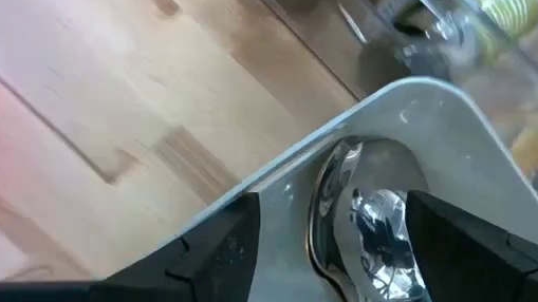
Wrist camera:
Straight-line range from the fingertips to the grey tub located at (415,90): 0.046 m.
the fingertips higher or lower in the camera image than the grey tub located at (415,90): Lower.
